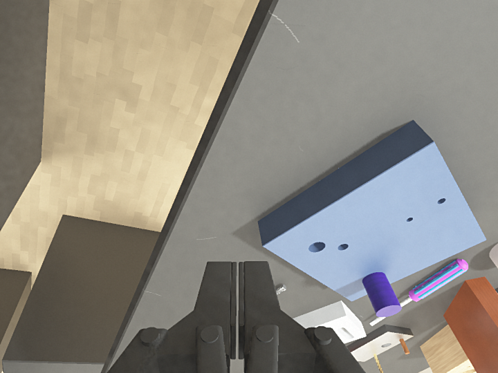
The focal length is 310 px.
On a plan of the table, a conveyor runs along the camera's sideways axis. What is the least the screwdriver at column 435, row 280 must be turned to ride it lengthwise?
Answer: 63°
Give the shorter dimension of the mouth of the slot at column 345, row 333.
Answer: 0.01 meters
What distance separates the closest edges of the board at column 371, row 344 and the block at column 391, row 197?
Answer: 0.17 meters
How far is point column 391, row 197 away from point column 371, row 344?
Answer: 0.35 meters
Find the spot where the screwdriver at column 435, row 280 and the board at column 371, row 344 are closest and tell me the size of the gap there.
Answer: 0.04 meters
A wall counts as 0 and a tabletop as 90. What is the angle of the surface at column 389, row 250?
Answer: 90°
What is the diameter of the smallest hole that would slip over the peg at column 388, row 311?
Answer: 0.02 meters
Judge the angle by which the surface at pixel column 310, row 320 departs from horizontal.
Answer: 90°
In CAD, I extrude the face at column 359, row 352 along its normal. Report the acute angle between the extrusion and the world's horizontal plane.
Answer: 89°
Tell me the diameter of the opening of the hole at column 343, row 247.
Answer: 0.01 meters
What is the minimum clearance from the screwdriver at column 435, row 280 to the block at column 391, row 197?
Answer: 0.06 meters
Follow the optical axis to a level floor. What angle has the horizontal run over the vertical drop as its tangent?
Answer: 44°
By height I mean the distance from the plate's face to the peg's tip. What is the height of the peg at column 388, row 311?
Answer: 0.03 meters
